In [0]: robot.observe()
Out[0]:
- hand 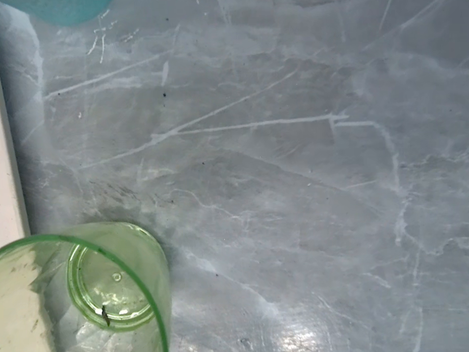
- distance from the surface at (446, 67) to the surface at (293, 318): 0.139 m
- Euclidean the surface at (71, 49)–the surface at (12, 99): 0.040 m
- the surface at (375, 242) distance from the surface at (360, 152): 0.045 m
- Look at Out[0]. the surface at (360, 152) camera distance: 0.186 m
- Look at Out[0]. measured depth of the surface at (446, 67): 0.187 m
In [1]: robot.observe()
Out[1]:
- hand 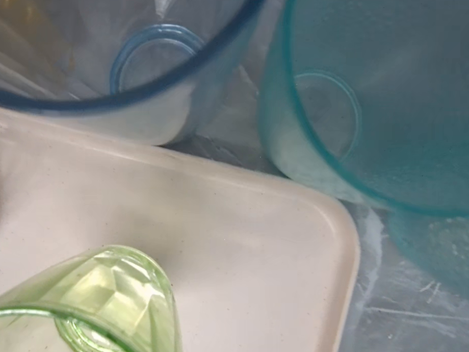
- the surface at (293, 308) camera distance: 0.196 m
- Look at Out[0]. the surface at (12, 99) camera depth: 0.172 m
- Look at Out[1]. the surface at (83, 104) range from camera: 0.058 m
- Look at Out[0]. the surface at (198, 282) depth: 0.183 m
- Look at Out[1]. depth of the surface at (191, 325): 0.191 m
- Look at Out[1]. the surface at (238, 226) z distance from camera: 0.195 m
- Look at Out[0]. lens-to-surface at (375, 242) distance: 0.188 m
